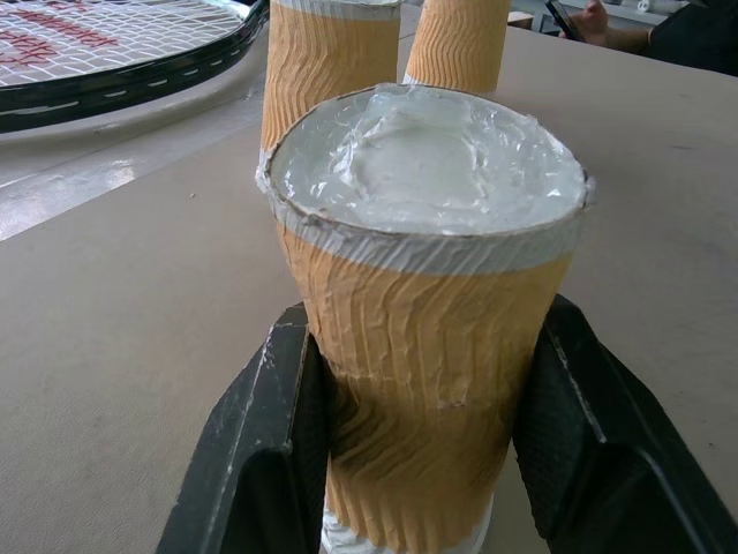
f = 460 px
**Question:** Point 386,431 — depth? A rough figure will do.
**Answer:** Point 386,431 sits about 3in away.

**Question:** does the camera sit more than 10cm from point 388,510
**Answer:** no

